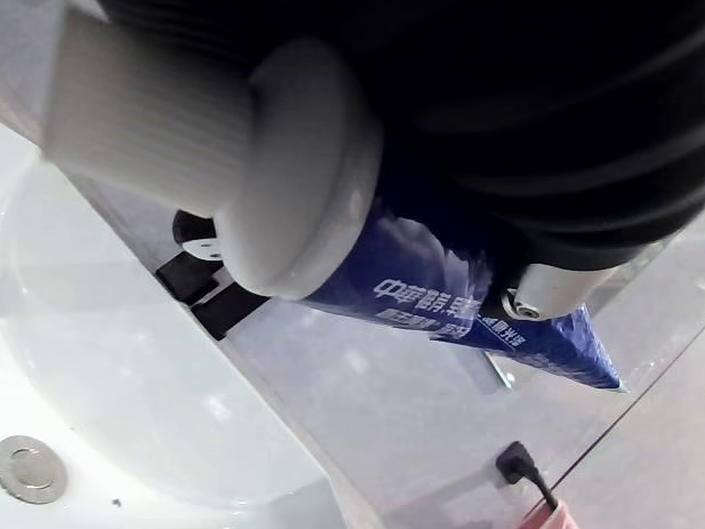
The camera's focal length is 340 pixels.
tube (x, y)	x=447, y=302
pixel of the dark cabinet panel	Dark cabinet panel not visible.
